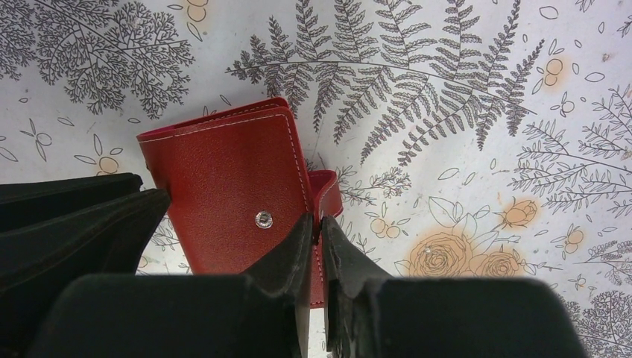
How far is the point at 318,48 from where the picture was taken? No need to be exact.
16 cm
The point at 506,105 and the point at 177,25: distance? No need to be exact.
17 cm
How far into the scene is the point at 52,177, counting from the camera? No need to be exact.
17 cm
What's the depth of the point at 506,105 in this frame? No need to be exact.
17 cm
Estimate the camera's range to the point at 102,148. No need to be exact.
16 cm
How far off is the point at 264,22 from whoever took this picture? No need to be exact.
15 cm
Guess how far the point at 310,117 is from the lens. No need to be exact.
17 cm
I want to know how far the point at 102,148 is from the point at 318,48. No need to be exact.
12 cm
